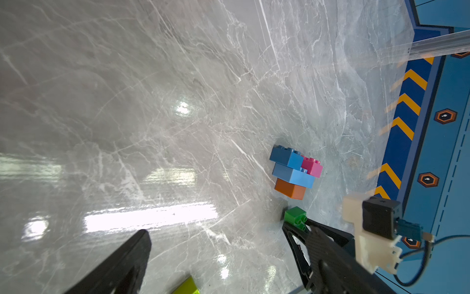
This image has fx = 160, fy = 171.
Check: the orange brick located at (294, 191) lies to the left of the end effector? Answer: No
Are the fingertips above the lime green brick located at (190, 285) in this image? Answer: Yes
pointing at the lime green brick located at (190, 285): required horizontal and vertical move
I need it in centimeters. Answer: 4.6 to the left, 13.2 down
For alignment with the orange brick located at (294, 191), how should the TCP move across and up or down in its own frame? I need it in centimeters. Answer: 9.4 to the right, 7.6 down
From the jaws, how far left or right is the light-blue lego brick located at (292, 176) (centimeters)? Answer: 8.7 to the right
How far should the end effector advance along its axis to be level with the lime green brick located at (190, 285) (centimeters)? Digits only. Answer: 3.8
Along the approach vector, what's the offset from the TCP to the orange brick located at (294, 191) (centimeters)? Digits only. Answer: 12.1
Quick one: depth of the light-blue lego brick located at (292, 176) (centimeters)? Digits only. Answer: 22.8
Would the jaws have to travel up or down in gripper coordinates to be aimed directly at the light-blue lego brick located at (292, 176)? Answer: down
